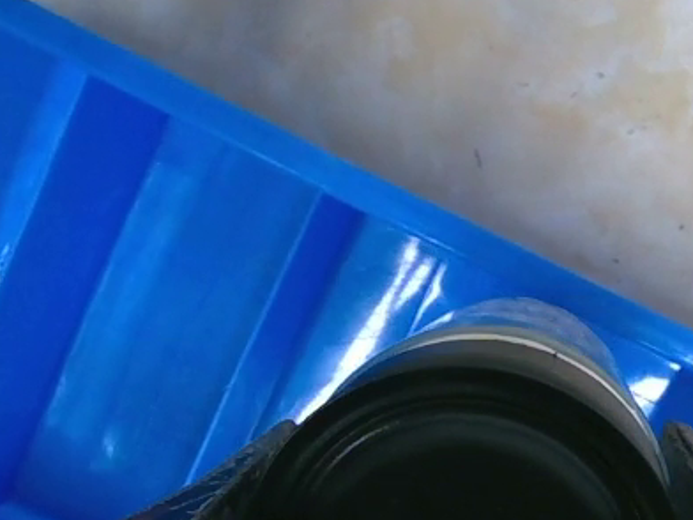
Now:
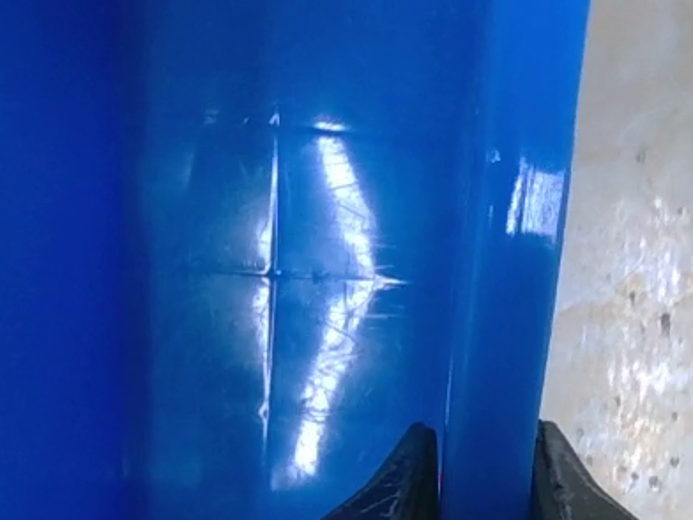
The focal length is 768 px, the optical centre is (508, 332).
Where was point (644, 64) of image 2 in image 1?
out of view
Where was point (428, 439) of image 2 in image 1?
on the gripper
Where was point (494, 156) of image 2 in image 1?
moved
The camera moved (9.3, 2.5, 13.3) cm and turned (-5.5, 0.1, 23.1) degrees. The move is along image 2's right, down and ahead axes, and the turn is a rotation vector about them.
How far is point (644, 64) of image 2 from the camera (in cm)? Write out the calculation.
Same point in image 1: out of view, so can't triangulate
Depth ≈ 17.7 cm
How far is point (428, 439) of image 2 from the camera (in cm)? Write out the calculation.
Same point in image 1: it moves with the camera, so can't triangulate
Depth ≈ 13.0 cm
